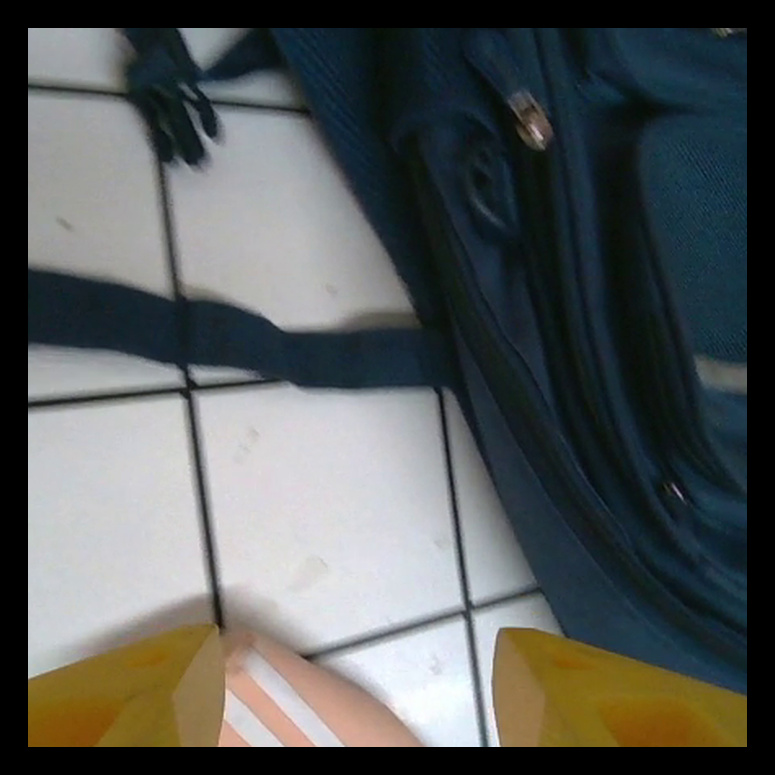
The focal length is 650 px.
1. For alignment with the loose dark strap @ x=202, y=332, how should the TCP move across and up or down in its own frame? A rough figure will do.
Roughly 50 millimetres left and 3 millimetres up.
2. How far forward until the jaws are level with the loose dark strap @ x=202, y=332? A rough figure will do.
139 millimetres forward.
